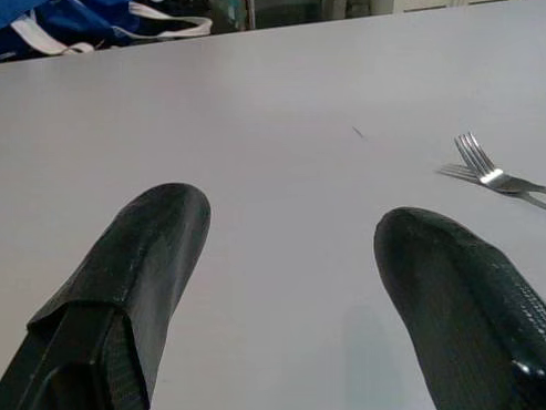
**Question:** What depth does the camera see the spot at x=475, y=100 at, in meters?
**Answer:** 0.467 meters

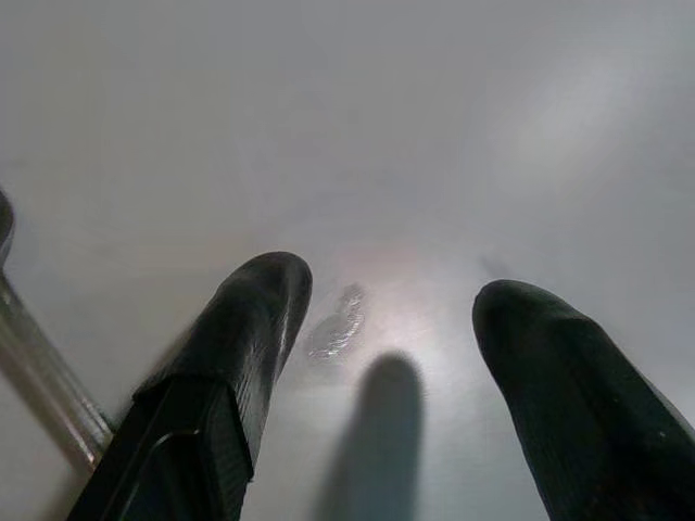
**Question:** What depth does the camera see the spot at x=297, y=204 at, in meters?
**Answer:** 0.134 meters

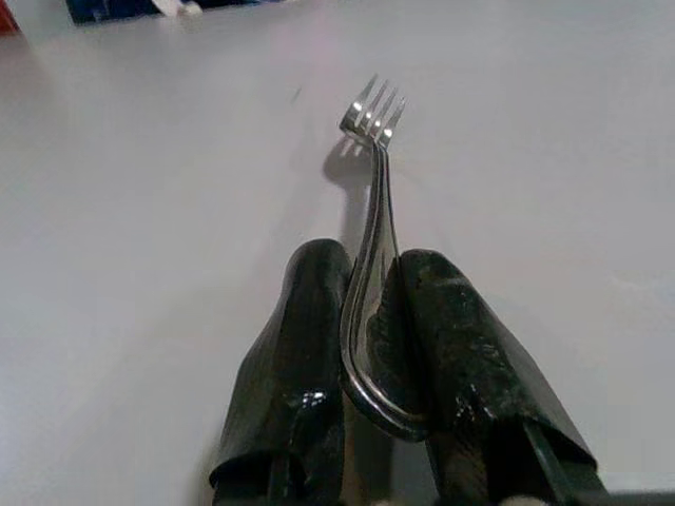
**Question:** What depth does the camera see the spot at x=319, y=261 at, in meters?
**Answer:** 0.086 meters

